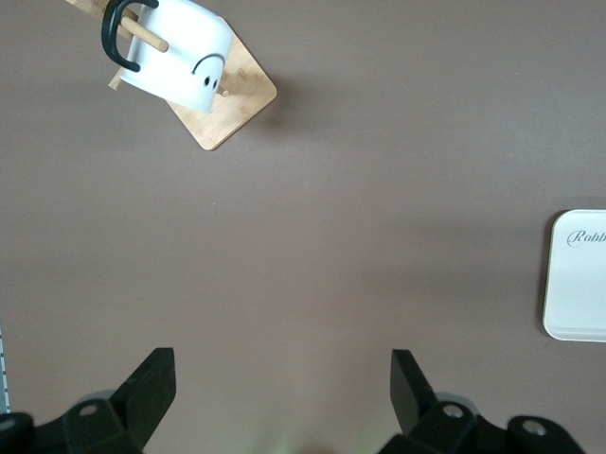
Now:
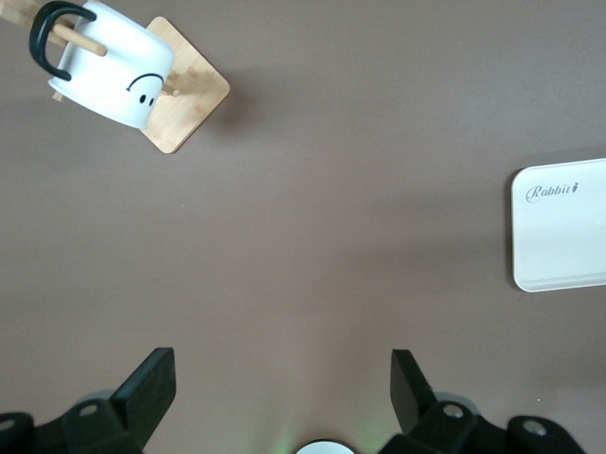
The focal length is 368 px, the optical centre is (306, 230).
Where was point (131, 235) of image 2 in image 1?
[160, 225]
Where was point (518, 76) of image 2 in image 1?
[575, 113]
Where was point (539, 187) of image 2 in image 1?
[582, 232]
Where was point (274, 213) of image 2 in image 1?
[303, 222]
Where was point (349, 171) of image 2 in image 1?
[385, 190]
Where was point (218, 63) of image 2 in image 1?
[268, 67]
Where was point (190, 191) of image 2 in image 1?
[224, 190]
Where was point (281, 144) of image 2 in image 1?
[320, 154]
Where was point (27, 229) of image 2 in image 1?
[64, 206]
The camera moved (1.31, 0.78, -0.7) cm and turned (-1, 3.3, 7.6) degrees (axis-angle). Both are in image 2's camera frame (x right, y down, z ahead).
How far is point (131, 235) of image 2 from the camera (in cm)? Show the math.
Same point in image 1: (160, 225)
Lens distortion: small
Corrected for the turn = (160, 225) rotated by (1, -3.3, -7.6) degrees = (135, 240)
Parallax in y = 240 − 235 = 5 px, too small to triangulate
Depth ≈ 65.3 cm
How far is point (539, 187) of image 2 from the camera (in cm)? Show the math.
Same point in image 1: (582, 232)
Lens distortion: small
Corrected for the turn = (582, 232) rotated by (1, -3.3, -7.6) degrees = (548, 192)
Parallax in x = 548 − 539 = 9 px, too small to triangulate
Depth ≈ 61.8 cm
